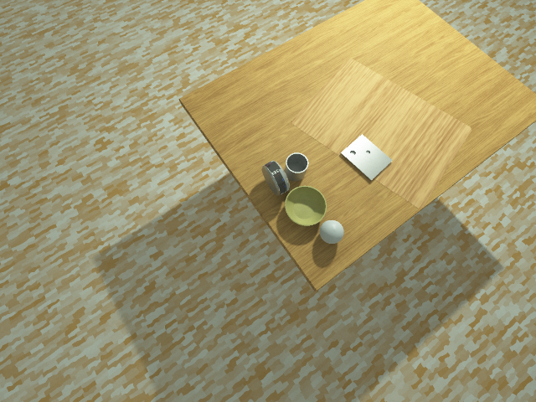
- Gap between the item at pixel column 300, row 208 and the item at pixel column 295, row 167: 1.1 in
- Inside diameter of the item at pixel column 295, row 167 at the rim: 2.0 in
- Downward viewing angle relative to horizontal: 72°
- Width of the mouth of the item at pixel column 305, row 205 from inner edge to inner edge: 3.8 in
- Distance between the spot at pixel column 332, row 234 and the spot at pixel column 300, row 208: 4.4 in
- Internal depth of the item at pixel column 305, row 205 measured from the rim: 1.3 in
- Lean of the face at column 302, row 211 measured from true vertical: 90°
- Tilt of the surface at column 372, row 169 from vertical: 90°
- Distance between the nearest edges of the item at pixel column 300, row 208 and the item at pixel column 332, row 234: 0.3 in
